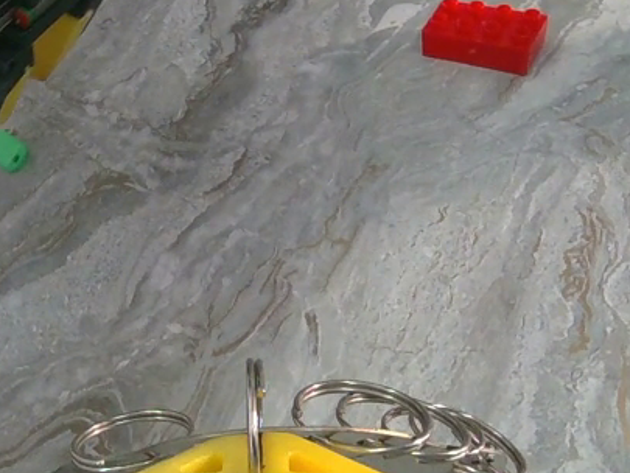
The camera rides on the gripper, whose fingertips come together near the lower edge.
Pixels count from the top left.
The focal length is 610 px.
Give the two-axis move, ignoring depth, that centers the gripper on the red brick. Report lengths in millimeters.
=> right: 136 mm, then up: 29 mm
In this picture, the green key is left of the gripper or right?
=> left
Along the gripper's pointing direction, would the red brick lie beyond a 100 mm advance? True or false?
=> true
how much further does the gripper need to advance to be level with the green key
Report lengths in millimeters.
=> about 343 mm
